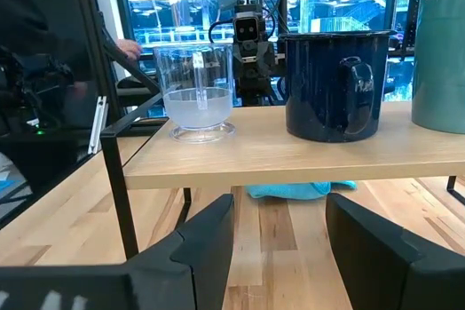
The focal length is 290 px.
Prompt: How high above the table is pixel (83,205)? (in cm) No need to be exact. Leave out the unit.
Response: 0

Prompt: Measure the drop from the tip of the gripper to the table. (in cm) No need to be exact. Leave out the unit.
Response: 18

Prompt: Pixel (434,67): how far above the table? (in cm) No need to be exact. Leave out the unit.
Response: 21

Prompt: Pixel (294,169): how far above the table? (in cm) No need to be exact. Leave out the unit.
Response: 15

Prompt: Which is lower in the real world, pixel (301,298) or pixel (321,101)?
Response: pixel (301,298)

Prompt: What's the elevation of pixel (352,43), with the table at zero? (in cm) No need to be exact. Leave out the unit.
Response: 23

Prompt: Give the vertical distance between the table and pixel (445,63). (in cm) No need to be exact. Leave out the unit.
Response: 21

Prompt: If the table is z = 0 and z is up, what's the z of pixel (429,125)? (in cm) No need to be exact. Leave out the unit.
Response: 15

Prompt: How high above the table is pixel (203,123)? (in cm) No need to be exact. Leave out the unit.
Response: 17

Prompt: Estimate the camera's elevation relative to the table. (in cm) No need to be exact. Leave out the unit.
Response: 25

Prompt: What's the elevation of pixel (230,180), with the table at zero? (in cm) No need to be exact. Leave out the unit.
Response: 14

